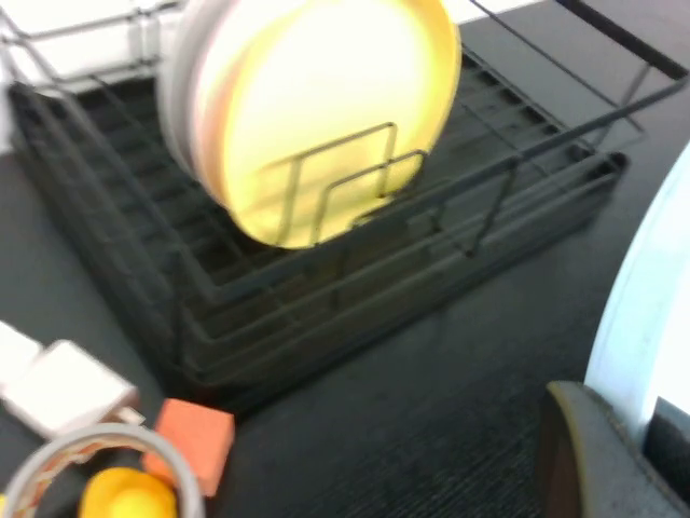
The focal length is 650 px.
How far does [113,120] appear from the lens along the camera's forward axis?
0.561 m

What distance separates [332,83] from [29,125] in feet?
0.824

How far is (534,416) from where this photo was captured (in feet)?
1.431

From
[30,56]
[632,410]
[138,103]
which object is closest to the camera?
[632,410]

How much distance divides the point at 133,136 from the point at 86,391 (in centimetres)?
25.7

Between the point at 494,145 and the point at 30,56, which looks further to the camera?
the point at 494,145

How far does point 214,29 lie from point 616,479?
1.206ft

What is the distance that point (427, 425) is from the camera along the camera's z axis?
42.0 cm

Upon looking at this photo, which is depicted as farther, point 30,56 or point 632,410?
point 30,56

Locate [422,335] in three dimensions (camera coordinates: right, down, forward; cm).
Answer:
(5.8, 4.8, 46.8)

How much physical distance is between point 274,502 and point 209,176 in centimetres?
19.8

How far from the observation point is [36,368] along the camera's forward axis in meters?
0.379

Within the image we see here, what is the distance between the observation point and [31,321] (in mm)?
430

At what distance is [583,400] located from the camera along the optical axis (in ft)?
0.336

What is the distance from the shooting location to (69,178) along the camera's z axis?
50.1 centimetres

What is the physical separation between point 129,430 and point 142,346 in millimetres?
76

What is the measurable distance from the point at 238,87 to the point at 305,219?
12.7 cm

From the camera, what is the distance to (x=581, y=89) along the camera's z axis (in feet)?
2.399

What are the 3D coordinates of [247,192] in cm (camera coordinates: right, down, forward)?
(-6.2, -4.9, 42.7)

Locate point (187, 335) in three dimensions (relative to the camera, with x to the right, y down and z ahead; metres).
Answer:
(-0.102, 0.044, 0.431)

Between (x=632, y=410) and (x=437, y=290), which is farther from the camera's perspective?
(x=437, y=290)

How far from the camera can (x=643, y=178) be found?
634 millimetres

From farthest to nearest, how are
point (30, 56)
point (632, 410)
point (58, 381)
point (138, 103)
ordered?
point (138, 103), point (30, 56), point (58, 381), point (632, 410)
